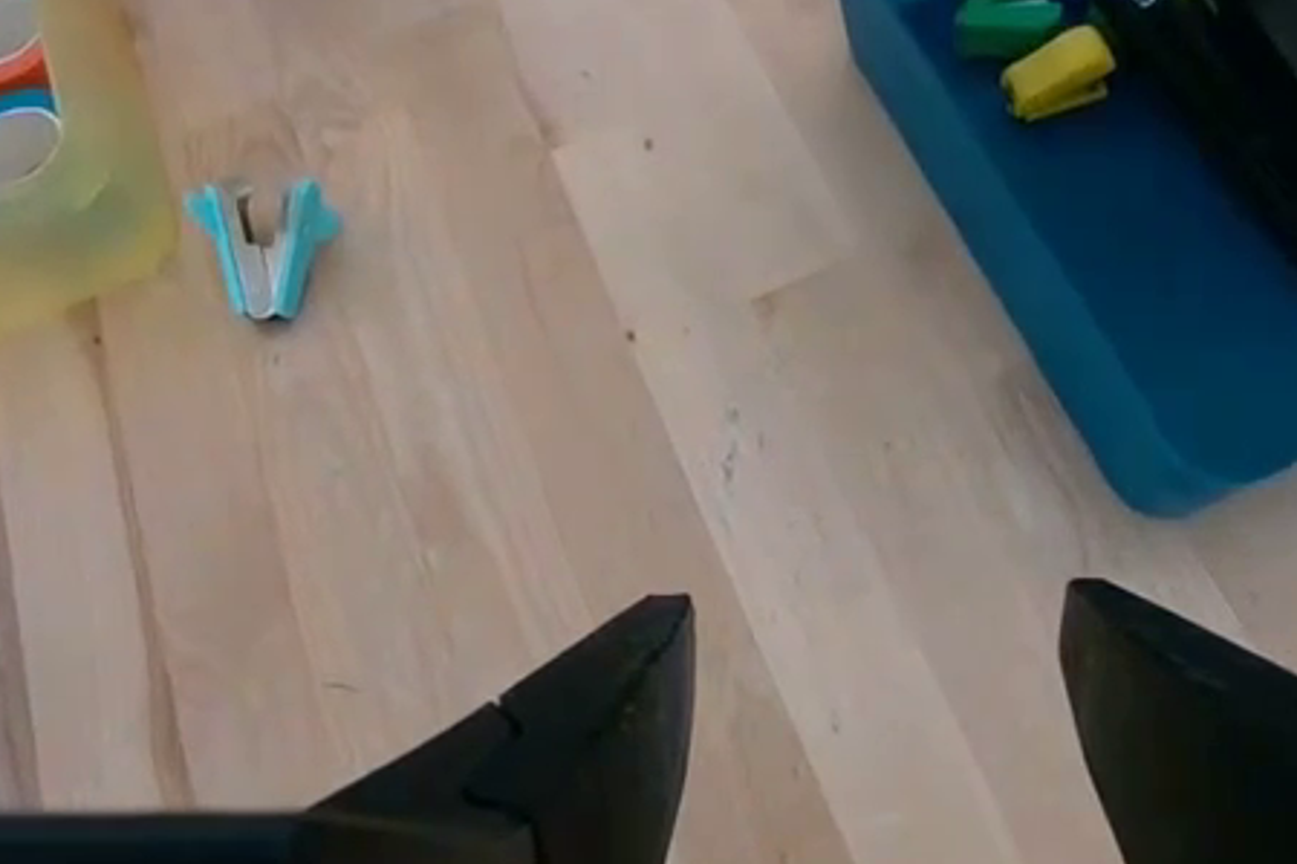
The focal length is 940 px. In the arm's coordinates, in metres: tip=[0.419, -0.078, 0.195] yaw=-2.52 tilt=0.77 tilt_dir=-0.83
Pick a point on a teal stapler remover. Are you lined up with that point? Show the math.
Teal stapler remover: pixel (264, 238)
Going straight down, the gripper lands at: (892, 762)
Gap right in the image ≈ -0.233 m
Gap up in the image ≈ 0.190 m
Image right, in the arm's axes = (cos(yaw), sin(yaw)) = (cos(-2.52), sin(-2.52)) = (-0.813, -0.582)
Image up, in the arm's axes = (-sin(yaw), cos(yaw)) = (0.582, -0.813)
Move = gap right · image right + gap up · image up = -0.233 · (-0.813, -0.582) + 0.190 · (0.582, -0.813) = (0.300, -0.019) m
New position = tip + move = (0.419, -0.078) + (0.300, -0.019) = (0.719, -0.097) m
Distance to move = √(0.300² + (-0.019)²) = 0.301 m
Lined up (within 0.02 m)? 0.301 ≥ 0.02, so no
